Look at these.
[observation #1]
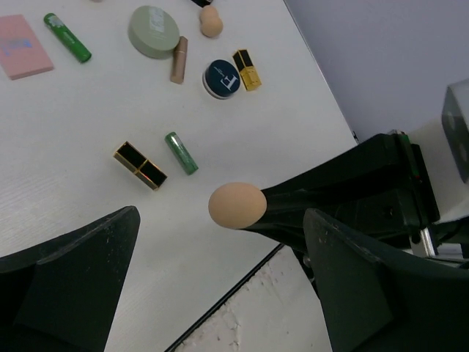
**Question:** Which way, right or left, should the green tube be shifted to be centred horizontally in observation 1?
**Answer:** right

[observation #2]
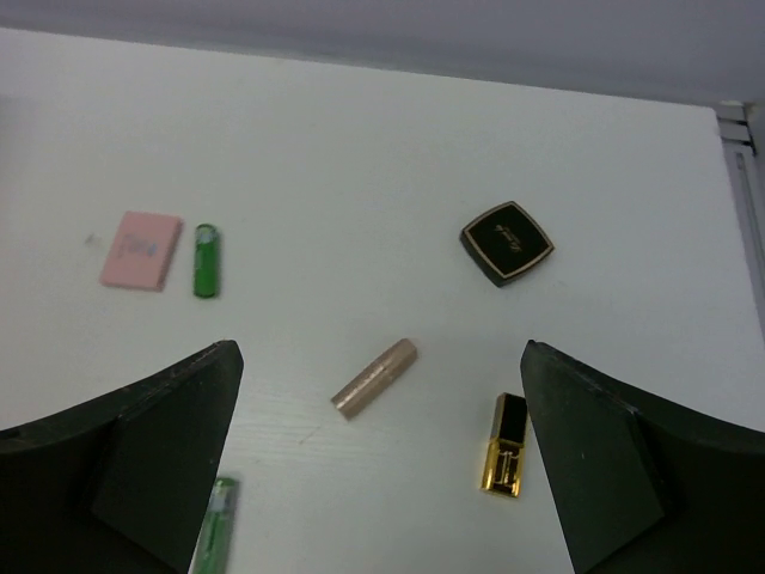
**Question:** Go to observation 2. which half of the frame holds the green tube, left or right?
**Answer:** left

